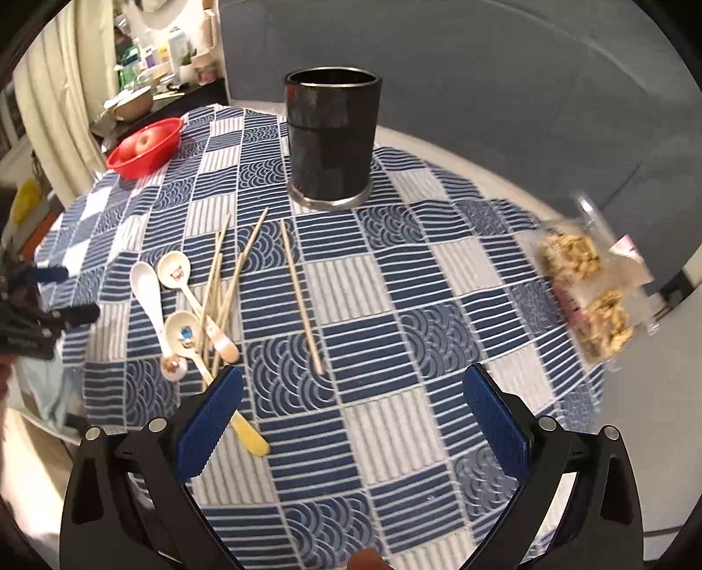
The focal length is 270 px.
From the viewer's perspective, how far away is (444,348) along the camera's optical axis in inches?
9.54

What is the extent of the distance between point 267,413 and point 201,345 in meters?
0.09

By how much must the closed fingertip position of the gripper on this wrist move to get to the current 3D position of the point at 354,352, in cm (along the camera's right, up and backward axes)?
(0.3, -1.8, -10.7)

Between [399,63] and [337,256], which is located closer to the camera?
[337,256]

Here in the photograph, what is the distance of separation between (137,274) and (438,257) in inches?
13.71

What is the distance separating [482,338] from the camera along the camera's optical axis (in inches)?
9.80

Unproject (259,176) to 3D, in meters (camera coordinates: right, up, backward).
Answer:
(-0.133, 0.170, -0.357)

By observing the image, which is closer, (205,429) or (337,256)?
(205,429)

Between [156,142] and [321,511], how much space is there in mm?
568

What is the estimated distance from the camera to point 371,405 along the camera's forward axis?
0.697 ft

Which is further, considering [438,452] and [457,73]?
[457,73]

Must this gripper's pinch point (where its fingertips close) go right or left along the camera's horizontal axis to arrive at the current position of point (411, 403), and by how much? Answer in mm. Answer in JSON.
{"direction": "right", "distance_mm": 51}

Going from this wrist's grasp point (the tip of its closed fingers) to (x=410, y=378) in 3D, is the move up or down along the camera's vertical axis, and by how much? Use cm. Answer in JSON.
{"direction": "down", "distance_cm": 4.0}

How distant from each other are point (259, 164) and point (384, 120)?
0.823ft

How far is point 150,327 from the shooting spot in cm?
22.9

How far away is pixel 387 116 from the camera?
0.43m

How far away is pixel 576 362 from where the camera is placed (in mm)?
237

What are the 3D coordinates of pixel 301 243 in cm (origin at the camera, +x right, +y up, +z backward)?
(-5.5, 5.4, -29.5)

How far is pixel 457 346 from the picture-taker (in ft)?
0.80

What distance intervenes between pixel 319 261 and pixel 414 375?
0.15 metres

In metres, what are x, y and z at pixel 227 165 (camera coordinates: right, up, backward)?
(-0.199, 0.204, -0.371)

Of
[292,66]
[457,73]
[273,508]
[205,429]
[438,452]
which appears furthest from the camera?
[292,66]

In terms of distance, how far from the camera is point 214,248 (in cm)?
28.5

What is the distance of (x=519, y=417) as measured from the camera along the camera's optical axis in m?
0.07

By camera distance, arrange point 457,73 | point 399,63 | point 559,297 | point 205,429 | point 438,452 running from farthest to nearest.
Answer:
point 399,63 > point 457,73 > point 559,297 > point 438,452 > point 205,429

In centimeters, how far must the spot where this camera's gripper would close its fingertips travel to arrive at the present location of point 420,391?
12.1

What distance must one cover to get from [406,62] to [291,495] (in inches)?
22.77
